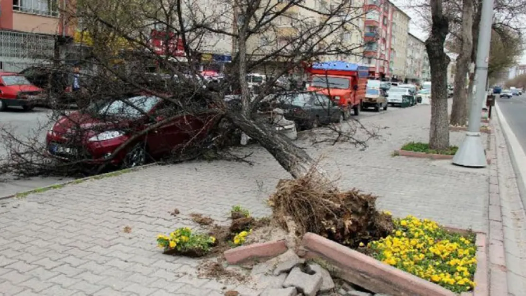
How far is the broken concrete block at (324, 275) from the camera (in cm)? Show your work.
Edges: (315, 263), (328, 291)
Physical span ~ 24.6 cm
Apparent span = sqrt((328 - 315)**2 + (291 - 263)**2) = 31 px
Focal length ~ 480 px
Depth = focal length * physical span / apparent span = 480 * 24.6 / 31 = 380.9 cm
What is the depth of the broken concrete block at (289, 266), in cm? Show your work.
Edges: (273, 273), (304, 259)
Physical span ~ 28.6 cm
Apparent span = sqrt((304 - 273)**2 + (273 - 259)**2) = 34 px
Depth = focal length * physical span / apparent span = 480 * 28.6 / 34 = 403.8 cm
